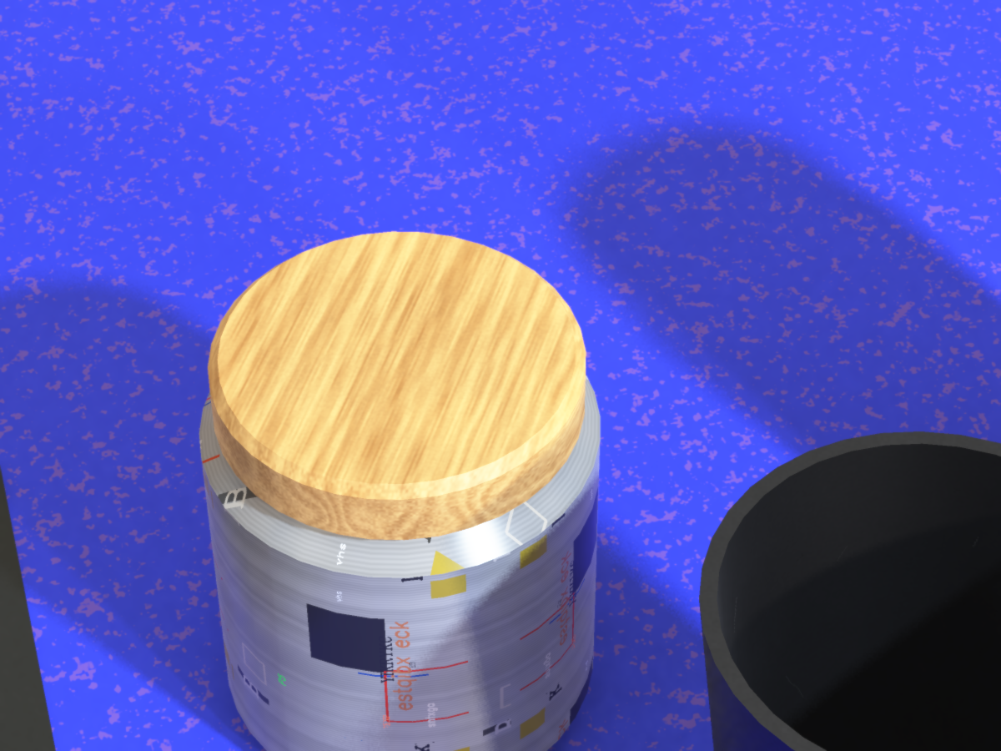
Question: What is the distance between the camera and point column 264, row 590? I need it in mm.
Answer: Around 517 millimetres.

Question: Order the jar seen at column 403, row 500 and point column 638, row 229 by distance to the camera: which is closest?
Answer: The jar seen at column 403, row 500 is in front.

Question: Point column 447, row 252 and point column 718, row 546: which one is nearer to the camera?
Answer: Point column 718, row 546.

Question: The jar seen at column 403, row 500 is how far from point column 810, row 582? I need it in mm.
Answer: It comes to 75 millimetres.

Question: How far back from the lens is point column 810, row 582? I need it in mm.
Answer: Around 493 millimetres.

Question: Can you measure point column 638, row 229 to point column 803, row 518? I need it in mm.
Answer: That's roughly 208 millimetres.

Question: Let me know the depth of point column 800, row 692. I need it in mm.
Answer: About 509 millimetres.

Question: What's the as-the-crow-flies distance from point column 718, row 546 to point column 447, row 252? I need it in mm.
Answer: 101 millimetres or so.

